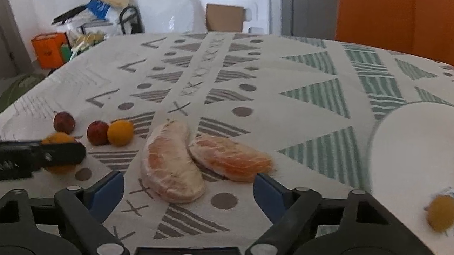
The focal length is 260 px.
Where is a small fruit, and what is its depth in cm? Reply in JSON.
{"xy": [120, 130], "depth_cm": 23.6}
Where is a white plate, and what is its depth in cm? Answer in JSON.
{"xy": [405, 180], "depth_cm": 14.2}
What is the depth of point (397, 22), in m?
0.45
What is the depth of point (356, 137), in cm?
19.9
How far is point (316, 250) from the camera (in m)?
0.05
